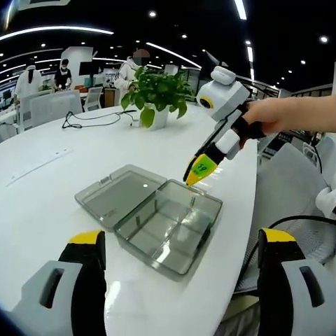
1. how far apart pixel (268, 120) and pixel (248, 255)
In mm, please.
234 mm.
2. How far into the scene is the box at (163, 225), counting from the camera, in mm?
250 mm.
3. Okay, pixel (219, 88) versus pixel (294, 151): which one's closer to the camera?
Pixel (219, 88).
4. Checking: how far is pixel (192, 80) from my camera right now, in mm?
4766 mm.
